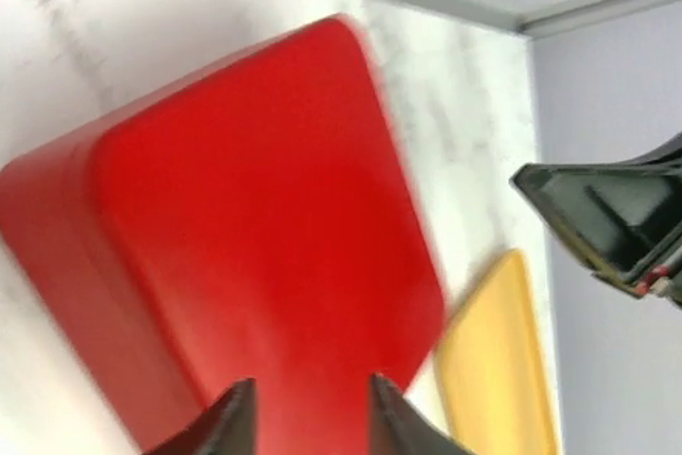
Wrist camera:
TCP lateral offset to the red gridded box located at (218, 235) = left: 3.2 cm
the red gridded box distance along gripper axis = 7.6 cm
